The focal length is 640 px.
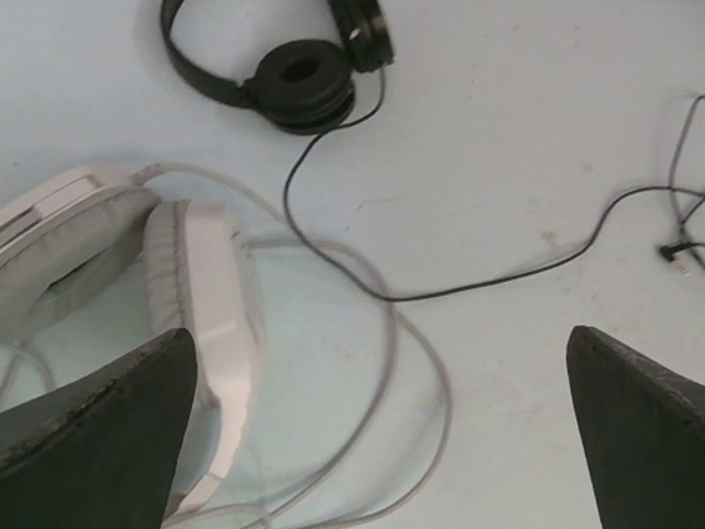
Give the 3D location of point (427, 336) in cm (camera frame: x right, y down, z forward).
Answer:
(5.0, 4.7, 41.7)

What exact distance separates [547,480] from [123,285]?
0.962ft

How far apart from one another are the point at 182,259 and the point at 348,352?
13.5cm

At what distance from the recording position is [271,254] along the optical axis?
0.427m

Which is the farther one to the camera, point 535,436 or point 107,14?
point 107,14

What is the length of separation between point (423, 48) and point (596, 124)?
0.491 feet

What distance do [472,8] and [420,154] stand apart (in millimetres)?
150

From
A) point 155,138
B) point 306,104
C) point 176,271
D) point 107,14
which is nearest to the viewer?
point 176,271

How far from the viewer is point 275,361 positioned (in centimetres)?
40.3

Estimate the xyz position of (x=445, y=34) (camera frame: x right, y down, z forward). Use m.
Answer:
(0.076, -0.185, 0.508)

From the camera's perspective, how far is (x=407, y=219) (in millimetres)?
446

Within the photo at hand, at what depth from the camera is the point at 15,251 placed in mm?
316

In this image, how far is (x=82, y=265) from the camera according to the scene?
35.0cm

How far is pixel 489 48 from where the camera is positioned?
0.507 metres

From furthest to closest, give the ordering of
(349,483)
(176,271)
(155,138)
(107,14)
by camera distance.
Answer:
(107,14)
(155,138)
(349,483)
(176,271)

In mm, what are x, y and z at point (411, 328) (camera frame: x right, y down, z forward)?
(40, 42, 417)

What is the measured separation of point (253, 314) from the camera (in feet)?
1.117

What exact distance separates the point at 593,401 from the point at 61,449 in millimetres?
97

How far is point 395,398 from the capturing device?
1.315ft

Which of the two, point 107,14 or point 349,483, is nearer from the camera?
point 349,483

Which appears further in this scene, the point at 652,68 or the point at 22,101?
the point at 652,68

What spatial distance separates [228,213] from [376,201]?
0.439 feet

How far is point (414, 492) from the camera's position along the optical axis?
0.374 metres
